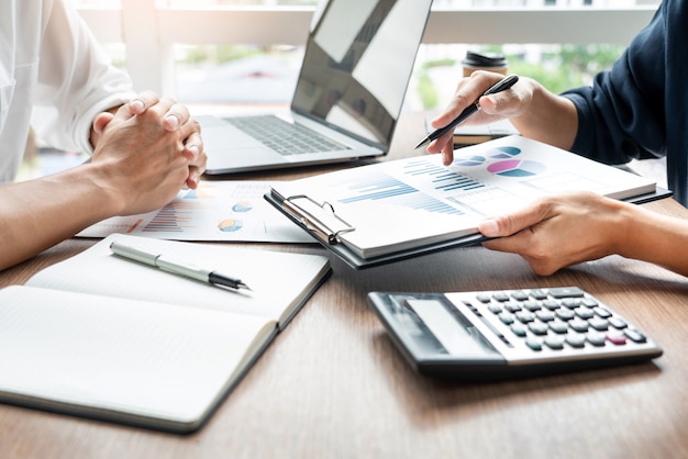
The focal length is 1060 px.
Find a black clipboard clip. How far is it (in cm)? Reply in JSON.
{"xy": [317, 217], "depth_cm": 75.9}
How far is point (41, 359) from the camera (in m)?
0.62
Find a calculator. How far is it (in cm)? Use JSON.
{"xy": [509, 333], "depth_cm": 63.9}
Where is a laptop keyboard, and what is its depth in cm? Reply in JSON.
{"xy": [285, 135], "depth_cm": 107.9}
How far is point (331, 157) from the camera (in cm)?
98.7
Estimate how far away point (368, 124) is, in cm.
104.1
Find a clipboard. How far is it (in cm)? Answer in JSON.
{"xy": [440, 196], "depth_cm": 79.4}
